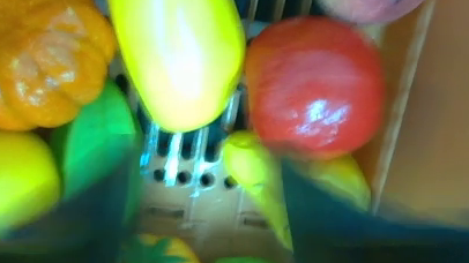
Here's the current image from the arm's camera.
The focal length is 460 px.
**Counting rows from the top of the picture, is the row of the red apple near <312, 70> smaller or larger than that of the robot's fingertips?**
smaller

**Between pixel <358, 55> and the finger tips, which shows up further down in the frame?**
the finger tips

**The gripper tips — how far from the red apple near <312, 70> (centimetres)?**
9.2

